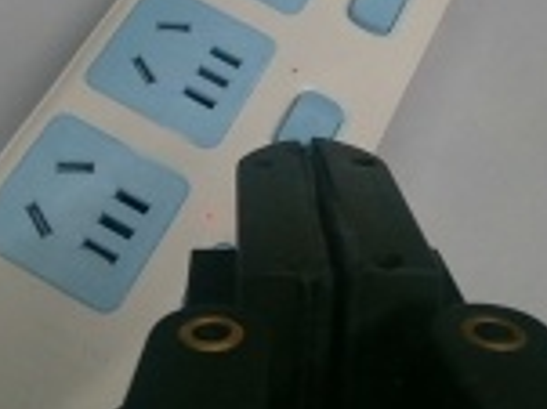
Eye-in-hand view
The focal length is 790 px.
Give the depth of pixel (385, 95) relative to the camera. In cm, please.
Depth: 18.5 cm.
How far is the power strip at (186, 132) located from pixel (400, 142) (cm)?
7.0 cm or so.
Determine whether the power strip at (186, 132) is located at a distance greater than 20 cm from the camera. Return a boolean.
False
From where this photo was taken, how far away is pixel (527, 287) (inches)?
Approximately 8.2 in.
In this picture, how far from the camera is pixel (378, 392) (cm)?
Maybe 8.1 cm.
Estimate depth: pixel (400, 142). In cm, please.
Depth: 21.7 cm.
